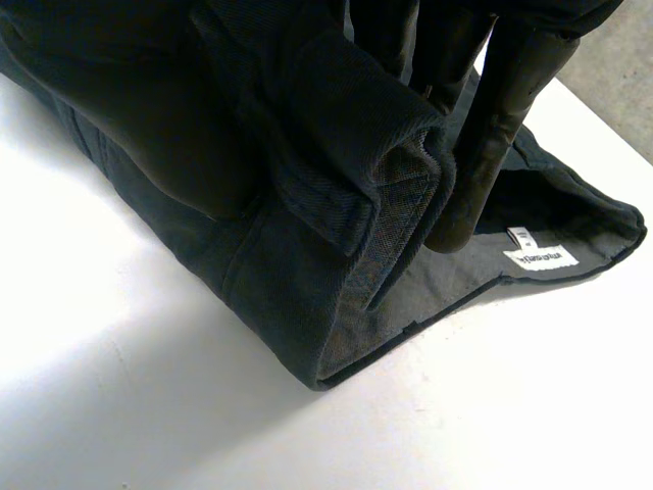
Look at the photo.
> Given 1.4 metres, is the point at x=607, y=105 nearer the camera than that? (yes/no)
yes
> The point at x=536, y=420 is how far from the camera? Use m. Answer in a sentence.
The point at x=536, y=420 appears at a camera distance of 0.189 metres.
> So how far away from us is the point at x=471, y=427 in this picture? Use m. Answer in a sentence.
The point at x=471, y=427 appears at a camera distance of 0.174 metres.
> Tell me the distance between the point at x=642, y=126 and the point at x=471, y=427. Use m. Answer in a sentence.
The point at x=642, y=126 and the point at x=471, y=427 sit about 0.603 metres from each other.
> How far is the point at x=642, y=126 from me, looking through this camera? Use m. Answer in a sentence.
From the lens, the point at x=642, y=126 is about 0.565 metres away.
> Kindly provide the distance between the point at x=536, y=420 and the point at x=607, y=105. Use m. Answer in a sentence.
The 3D distance between the point at x=536, y=420 and the point at x=607, y=105 comes to 0.588 metres.
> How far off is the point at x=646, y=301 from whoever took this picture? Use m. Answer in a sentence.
The scene depth at the point at x=646, y=301 is 0.288 metres.
